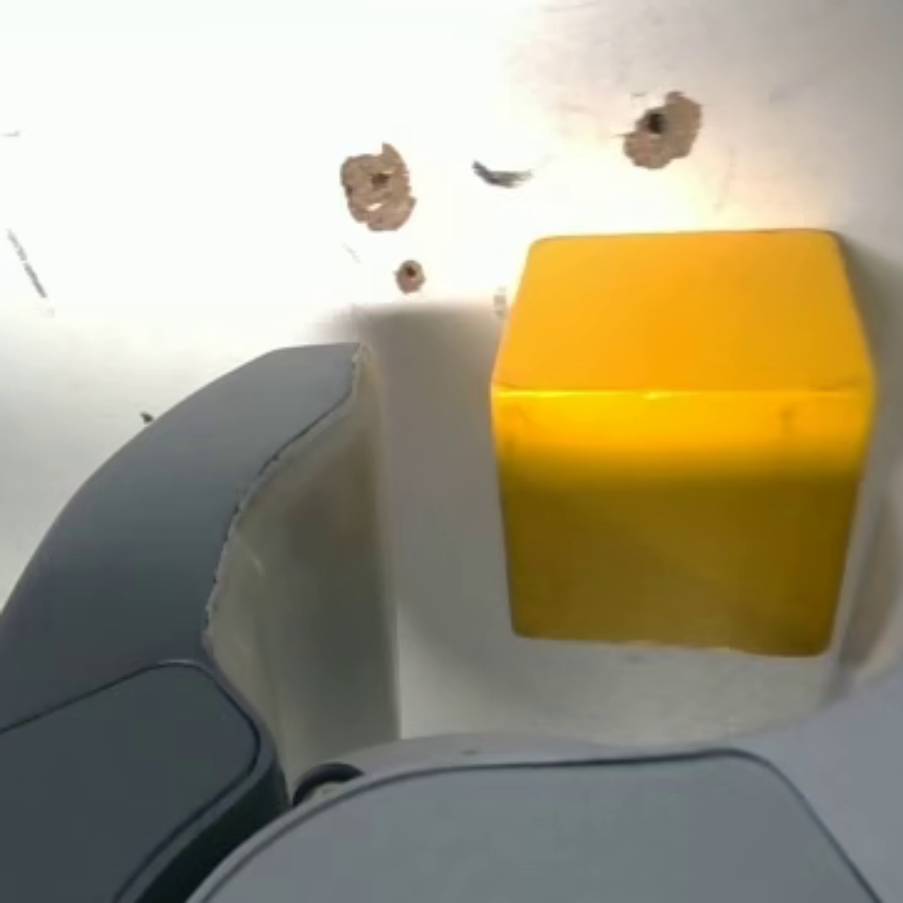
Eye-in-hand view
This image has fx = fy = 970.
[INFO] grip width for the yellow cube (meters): 0.037
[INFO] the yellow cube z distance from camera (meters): 0.099
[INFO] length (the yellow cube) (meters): 0.053
